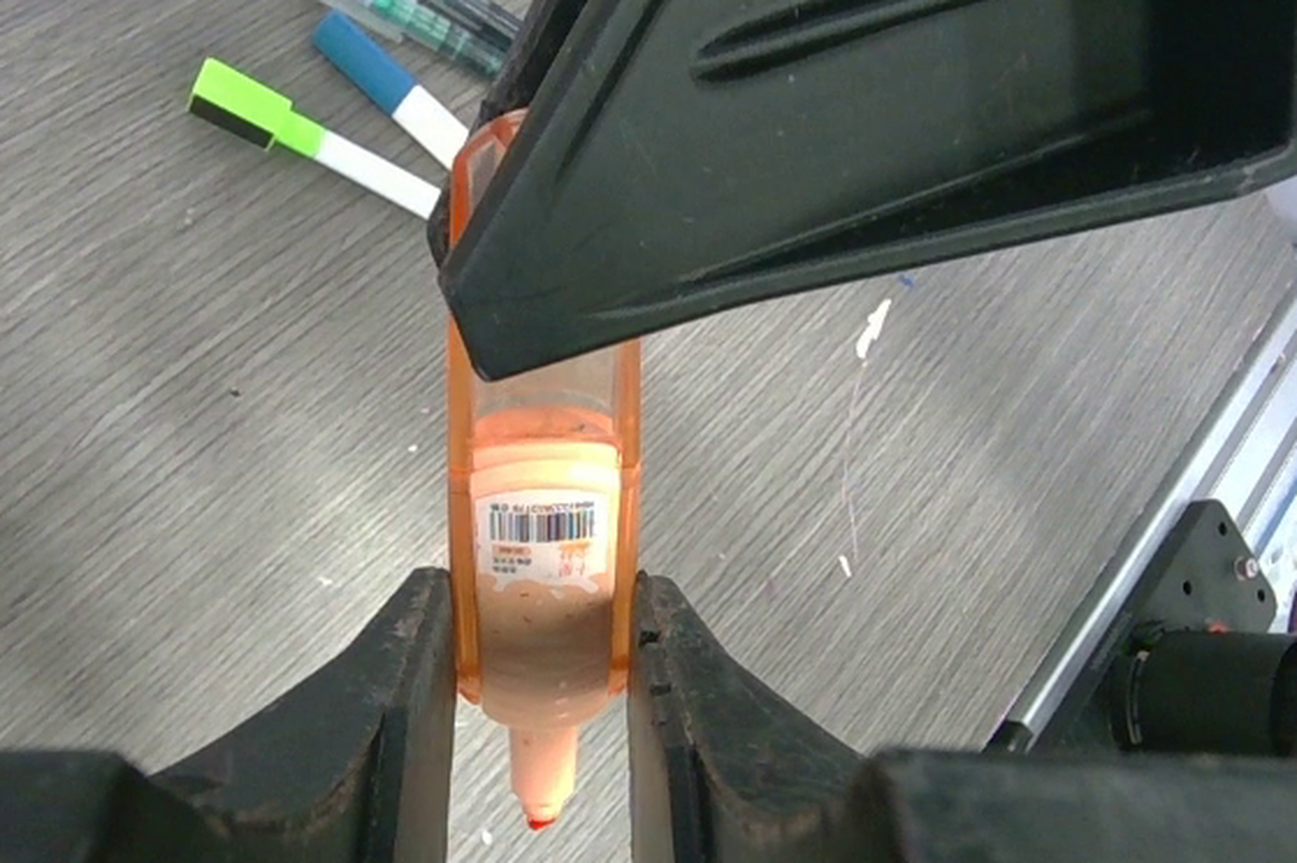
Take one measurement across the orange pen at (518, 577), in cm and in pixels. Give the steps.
Physical span ≈ 2.4 cm
Opposite edges: (453, 577), (632, 577)
Span in the image = 632 − 453 = 179 px
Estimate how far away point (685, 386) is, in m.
0.33
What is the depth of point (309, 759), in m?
0.08
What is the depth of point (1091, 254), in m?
0.44
